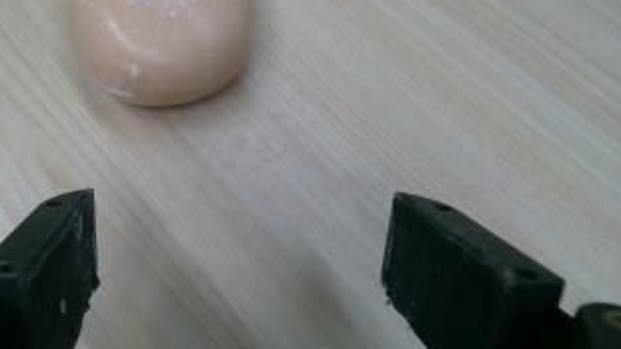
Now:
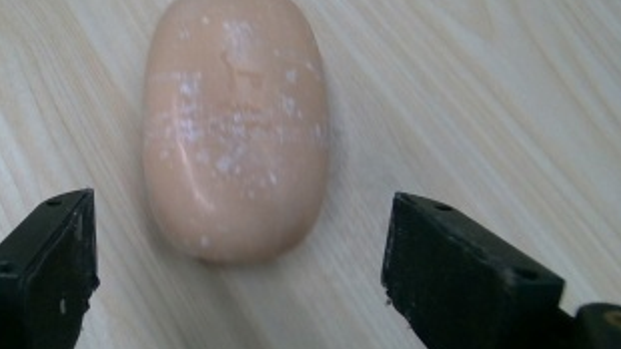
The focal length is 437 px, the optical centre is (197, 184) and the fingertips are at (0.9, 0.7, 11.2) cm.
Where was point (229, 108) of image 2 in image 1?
out of view
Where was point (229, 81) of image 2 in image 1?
out of view
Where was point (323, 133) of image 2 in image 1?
out of view
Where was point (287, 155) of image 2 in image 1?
out of view
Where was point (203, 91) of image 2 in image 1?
out of view
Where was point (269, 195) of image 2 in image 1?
[190, 11]
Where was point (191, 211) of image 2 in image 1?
[115, 40]
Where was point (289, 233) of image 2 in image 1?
[219, 48]
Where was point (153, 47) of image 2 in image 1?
out of view
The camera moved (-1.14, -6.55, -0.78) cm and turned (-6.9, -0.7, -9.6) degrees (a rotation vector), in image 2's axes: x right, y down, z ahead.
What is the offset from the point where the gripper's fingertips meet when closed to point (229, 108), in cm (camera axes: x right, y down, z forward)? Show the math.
Match in image 1: out of view, so can't triangulate
Depth by eye ≈ 12.8 cm
Right of the camera = (x - centre x) × depth / focal length = (229 - 197) × 12.8 / 437 = 0.9 cm
Down from the camera = (y - centre y) × depth / focal length = (108 - 184) × 12.8 / 437 = -2.2 cm
Offset = (right, down, depth) - fingertips = (0.9, -2.2, 12.8) - (0.9, 0.7, 11.2) = (0.0, -2.9, 1.6) cm
Is that point where the fingertips would close? no
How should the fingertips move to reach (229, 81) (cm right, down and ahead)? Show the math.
Match in image 1: out of view, so can't triangulate
Depth by eye ≈ 12.9 cm
Right of the camera = (x - centre x) × depth / focal length = (229 - 197) × 12.9 / 437 = 0.9 cm
Down from the camera = (y - centre y) × depth / focal length = (81 - 184) × 12.9 / 437 = -3.0 cm
Offset = (right, down, depth) - fingertips = (0.9, -3.0, 12.9) - (0.9, 0.7, 11.2) = (0.0, -3.7, 1.7) cm
Is that point where the fingertips would close? no
